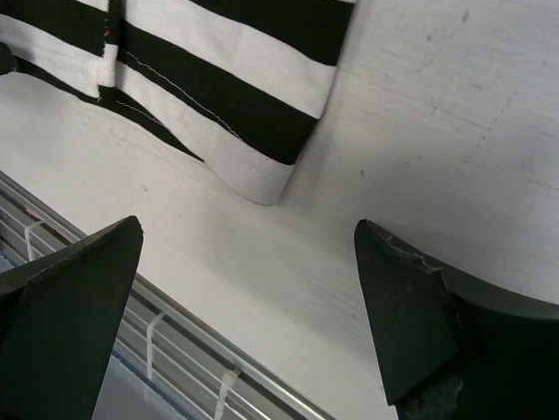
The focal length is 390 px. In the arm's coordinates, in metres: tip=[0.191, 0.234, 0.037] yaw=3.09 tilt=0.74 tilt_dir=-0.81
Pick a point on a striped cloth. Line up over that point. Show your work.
Striped cloth: pixel (216, 52)
Going straight down, the gripper lands at: (280, 206)
Error right in the image ≈ -0.029 m
Error up in the image ≈ 0.062 m
Image right, in the arm's axes = (cos(yaw), sin(yaw)) = (cos(3.09), sin(3.09)) = (-0.999, 0.052)
Image up, in the arm's axes = (-sin(yaw), cos(yaw)) = (-0.052, -0.999)
Move = error right * image right + error up * image up = -0.029 * (-0.999, 0.052) + 0.062 * (-0.052, -0.999) = (0.026, -0.063) m
Target = tip + move = (0.191, 0.234) + (0.026, -0.063) = (0.217, 0.171) m
Length of the move = sqrt(0.026^2 + (-0.063)^2) = 0.068 m
Lined up to begin with (within 0.02 m)? 0.068 >= 0.02, so no
